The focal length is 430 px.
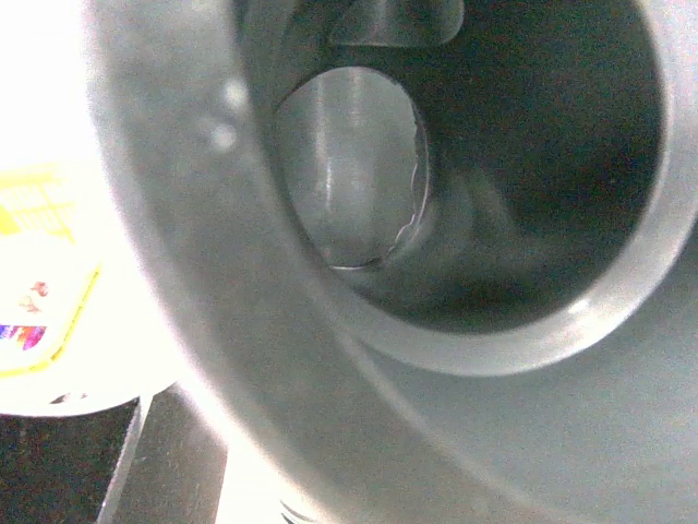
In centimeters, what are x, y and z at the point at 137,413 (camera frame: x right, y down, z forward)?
(-3.3, 2.4, 6.9)

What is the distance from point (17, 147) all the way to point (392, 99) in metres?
0.843

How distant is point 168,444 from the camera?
81mm

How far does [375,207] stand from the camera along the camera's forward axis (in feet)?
0.366

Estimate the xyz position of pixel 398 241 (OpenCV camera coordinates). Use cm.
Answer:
(1.6, -0.6, 11.5)

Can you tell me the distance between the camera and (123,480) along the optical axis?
6.5cm

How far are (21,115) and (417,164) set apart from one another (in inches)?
31.72

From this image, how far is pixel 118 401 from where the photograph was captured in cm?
7.5

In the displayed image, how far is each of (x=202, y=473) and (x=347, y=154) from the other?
0.282 feet

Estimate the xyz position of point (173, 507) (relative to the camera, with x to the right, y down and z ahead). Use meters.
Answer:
(-0.033, 0.048, 0.085)

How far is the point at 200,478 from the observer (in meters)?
0.099

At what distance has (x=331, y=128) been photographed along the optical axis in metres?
0.110

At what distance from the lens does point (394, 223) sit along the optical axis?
0.114 metres

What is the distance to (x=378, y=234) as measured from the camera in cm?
11.2

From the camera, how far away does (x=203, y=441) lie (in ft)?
0.342
